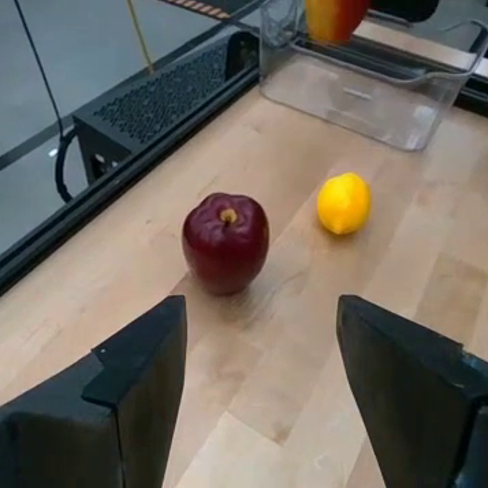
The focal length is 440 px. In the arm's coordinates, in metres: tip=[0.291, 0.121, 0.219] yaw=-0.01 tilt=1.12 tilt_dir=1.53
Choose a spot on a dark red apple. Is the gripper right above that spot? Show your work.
Dark red apple: pixel (224, 242)
Where the gripper would land: below the picture
Error right in the picture ~ 0.001 m
Error up in the picture ~ 0.169 m
Picture right, in the arm's axes = (cos(yaw), sin(yaw)) = (cos(-0.01), sin(-0.01)) = (1.000, -0.010)
Picture up, in the arm's axes = (-sin(yaw), cos(yaw)) = (0.010, 1.000)
Move = error right * picture right + error up * picture up = 0.001 * (1.000, -0.010) + 0.169 * (0.010, 1.000) = (0.003, 0.169) m
New position = tip + move = (0.291, 0.121) + (0.003, 0.169) = (0.294, 0.290) m
Distance to move = sqrt(0.003**2 + 0.169**2) = 0.169 m
Lined up (within 0.02 m)? 0.169 >= 0.02, so no
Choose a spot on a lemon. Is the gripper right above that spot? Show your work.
Lemon: pixel (342, 202)
Where the gripper would land: below the picture
Error right in the picture ~ 0.114 m
Error up in the picture ~ 0.256 m
Picture right, in the arm's axes = (cos(yaw), sin(yaw)) = (cos(-0.01), sin(-0.01)) = (1.000, -0.010)
Picture up, in the arm's axes = (-sin(yaw), cos(yaw)) = (0.010, 1.000)
Move = error right * picture right + error up * picture up = 0.114 * (1.000, -0.010) + 0.256 * (0.010, 1.000) = (0.117, 0.255) m
New position = tip + move = (0.291, 0.121) + (0.117, 0.255) = (0.408, 0.376) m
Distance to move = sqrt(0.117**2 + 0.255**2) = 0.281 m
Lined up (within 0.02 m)? 0.281 >= 0.02, so no
